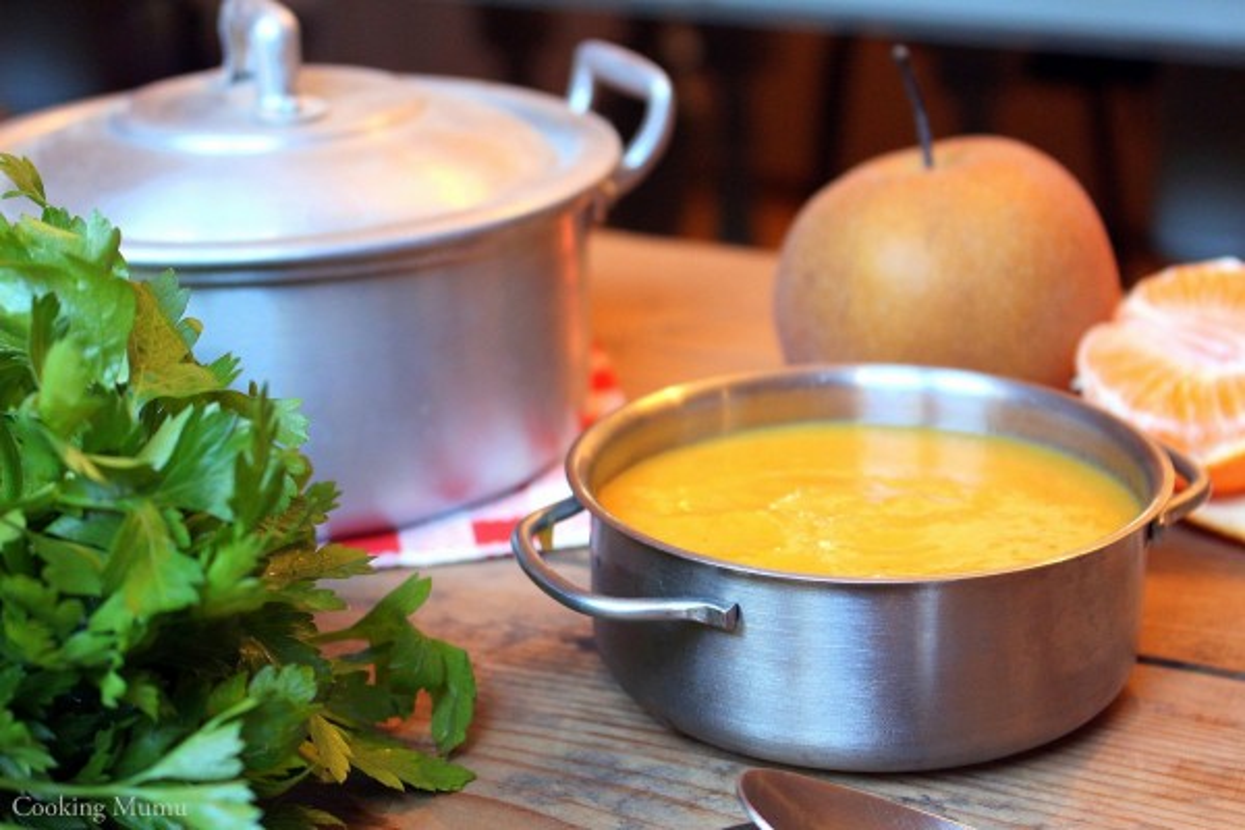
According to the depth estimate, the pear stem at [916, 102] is 0.679 metres from the camera.
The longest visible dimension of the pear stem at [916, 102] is 0.032 metres.
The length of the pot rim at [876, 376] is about 0.135 metres.
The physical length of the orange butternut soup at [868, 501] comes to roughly 0.112 metres.
